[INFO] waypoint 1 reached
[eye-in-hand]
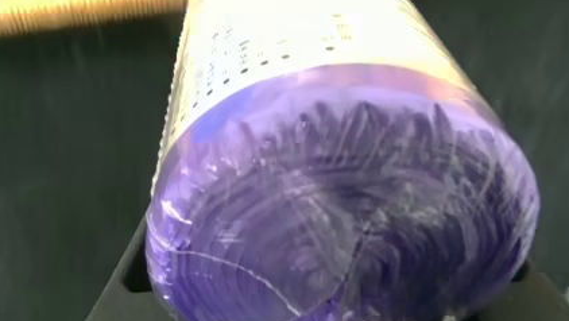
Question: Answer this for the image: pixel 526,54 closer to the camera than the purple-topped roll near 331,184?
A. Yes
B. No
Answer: B

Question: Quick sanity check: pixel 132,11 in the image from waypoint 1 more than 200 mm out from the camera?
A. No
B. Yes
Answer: B

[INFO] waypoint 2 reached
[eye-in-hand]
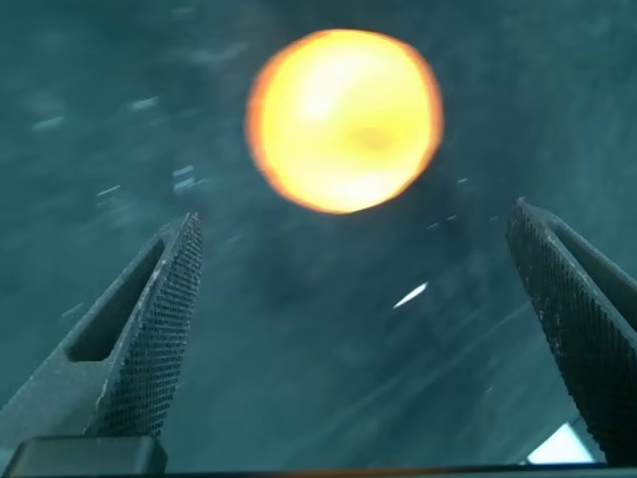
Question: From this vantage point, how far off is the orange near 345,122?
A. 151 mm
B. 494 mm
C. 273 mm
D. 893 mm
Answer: A

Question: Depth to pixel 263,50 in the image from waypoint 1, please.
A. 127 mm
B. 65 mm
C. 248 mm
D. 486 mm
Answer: B

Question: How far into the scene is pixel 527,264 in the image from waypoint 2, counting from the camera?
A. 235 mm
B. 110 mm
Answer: B

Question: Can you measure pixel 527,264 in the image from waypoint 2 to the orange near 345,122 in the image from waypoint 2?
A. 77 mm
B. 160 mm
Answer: A

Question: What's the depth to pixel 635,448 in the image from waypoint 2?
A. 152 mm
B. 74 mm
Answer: B

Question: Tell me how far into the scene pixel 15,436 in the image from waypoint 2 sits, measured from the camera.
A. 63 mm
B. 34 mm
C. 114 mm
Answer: A

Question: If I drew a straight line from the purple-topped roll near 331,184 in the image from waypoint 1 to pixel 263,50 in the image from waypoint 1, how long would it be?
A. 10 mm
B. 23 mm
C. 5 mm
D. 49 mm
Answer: B

